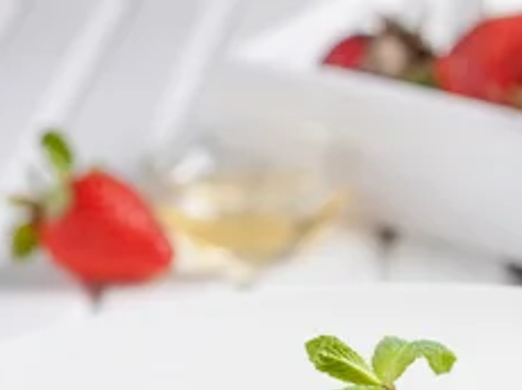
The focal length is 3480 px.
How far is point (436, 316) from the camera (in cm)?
78.5
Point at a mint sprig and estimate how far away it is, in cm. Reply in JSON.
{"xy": [382, 386], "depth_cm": 71.8}
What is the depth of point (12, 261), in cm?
104.1
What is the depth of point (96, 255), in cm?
101.6
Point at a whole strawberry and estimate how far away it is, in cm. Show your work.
Pixel: (91, 225)
Opposite edges: (17, 198), (162, 273)
Size in the image = sqrt((162 - 17)^2 + (273 - 198)^2) = 163 px
True size: about 4.8 cm
Depth = focal length * true size / size in the image = 3480 * 4.8 / 163 = 102.5 cm
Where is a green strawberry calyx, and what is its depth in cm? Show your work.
Pixel: (46, 198)
Opposite edges: (21, 257), (66, 141)
Size in the image = sqrt((66 - 21)^2 + (257 - 141)^2) = 124 px
True size: about 3.7 cm
Depth = focal length * true size / size in the image = 3480 * 3.7 / 124 = 103.8 cm
